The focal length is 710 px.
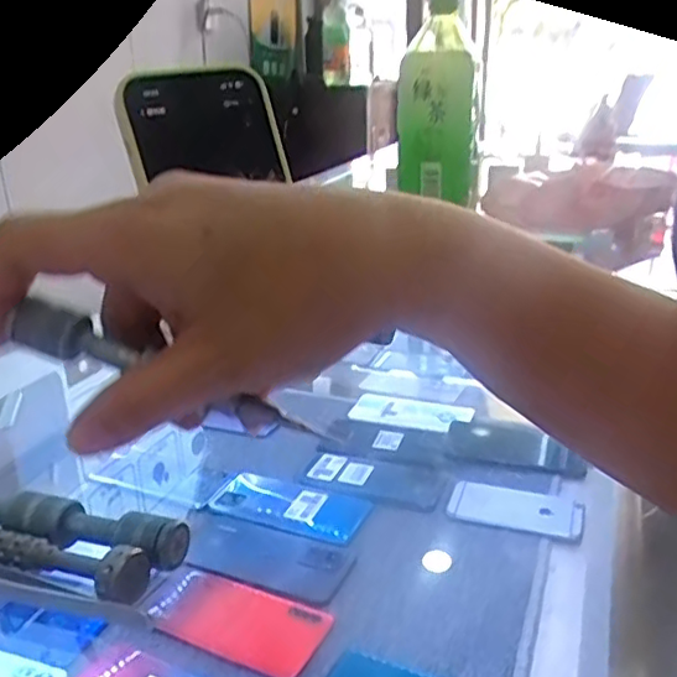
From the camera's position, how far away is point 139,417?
0.678 feet

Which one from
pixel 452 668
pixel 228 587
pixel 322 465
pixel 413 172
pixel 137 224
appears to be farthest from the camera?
pixel 322 465

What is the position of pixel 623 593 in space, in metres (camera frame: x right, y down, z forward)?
(0.098, 0.088, 0.237)

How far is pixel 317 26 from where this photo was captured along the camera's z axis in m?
2.677

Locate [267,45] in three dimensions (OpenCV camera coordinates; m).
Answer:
(-0.265, -1.108, 2.730)

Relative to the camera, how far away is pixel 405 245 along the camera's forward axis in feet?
0.704

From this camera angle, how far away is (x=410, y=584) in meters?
0.618

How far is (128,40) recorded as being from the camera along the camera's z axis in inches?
83.45

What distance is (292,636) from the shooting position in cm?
56.2

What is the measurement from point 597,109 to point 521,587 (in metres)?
1.070

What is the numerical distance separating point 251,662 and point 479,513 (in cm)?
27.6

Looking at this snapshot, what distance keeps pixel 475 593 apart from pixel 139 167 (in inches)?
18.03

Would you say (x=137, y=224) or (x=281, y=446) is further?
(x=281, y=446)

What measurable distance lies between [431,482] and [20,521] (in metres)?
0.615

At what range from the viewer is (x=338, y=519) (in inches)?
28.06

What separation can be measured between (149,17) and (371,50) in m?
0.856

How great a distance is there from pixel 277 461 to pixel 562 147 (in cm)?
113.8

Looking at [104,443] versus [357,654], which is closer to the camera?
[104,443]

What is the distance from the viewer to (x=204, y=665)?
0.543m

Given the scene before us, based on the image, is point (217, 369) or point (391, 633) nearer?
point (217, 369)

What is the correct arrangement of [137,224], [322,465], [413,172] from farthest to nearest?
[322,465]
[413,172]
[137,224]

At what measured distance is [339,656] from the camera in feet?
1.802

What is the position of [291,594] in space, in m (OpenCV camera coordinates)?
(-0.041, 0.222, 0.605)
